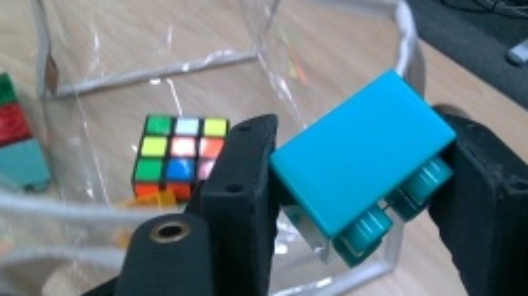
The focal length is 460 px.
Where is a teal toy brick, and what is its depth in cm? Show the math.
Location: (362, 161)
Opposite edges: (296, 225), (434, 110)
Size in pixels = √((434 - 296)² + (225 - 110)²) = 180 px
Physical size ≈ 3.5 cm
Distance = focal length × physical size / size in pixels = 460 × 3.5 / 180 = 8.9 cm
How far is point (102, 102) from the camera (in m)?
0.384
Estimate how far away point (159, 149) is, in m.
0.293
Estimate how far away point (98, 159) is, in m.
0.347
